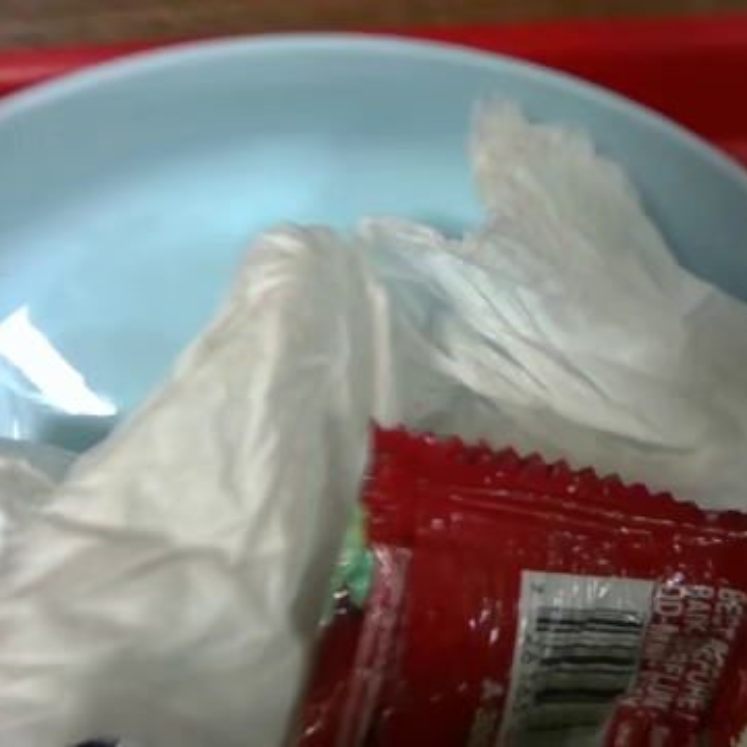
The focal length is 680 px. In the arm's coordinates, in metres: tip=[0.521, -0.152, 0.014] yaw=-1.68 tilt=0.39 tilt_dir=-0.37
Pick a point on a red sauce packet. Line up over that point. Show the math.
Red sauce packet: pixel (567, 611)
Spot straight below the gripper: (459, 613)
Gap right in the picture ≈ 0.009 m
Gap up in the picture ≈ 0.012 m
Picture right, in the arm's axes = (cos(yaw), sin(yaw)) = (cos(-1.68), sin(-1.68)) = (-0.109, -0.994)
Picture up, in the arm's axes = (-sin(yaw), cos(yaw)) = (0.994, -0.109)
Move = gap right × picture right + gap up × picture up = 0.009 × (-0.109, -0.994) + 0.012 × (0.994, -0.109) = (0.011, -0.010) m
Target = tip + move = (0.521, -0.152) + (0.011, -0.010) = (0.532, -0.162) m
Length of the move = √(0.011² + (-0.010)²) = 0.015 m
Lined up already (within 0.02 m)? 0.015 < 0.02, so yes
